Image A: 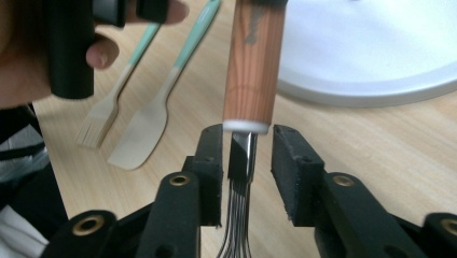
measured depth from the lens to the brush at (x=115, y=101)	23.6 cm
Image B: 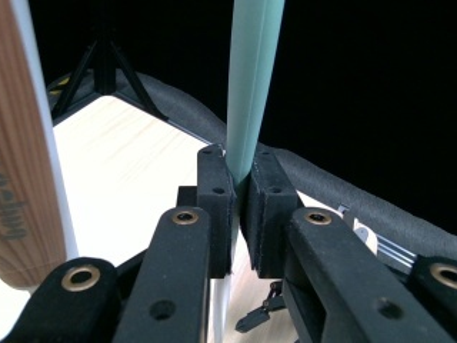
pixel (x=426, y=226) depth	148.2 cm
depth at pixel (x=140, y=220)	46.2 cm
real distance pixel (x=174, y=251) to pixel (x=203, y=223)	1.2 cm
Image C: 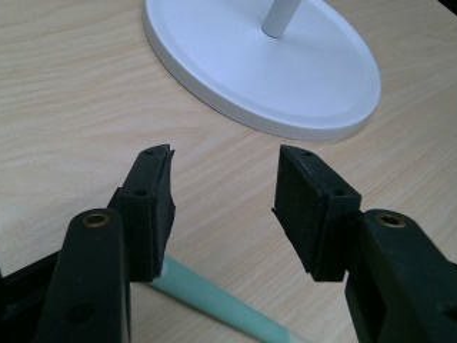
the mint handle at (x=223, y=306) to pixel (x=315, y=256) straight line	6.6 cm
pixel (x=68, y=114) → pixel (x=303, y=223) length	13.9 cm
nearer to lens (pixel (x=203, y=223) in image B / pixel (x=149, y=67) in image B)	pixel (x=203, y=223) in image B
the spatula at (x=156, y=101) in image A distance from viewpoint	21.7 cm
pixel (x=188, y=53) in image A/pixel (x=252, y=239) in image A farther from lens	pixel (x=188, y=53) in image A
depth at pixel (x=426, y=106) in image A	14.2 cm
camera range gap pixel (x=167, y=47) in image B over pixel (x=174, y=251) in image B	138.3 cm
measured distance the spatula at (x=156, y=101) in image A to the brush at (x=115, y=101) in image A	5.1 cm
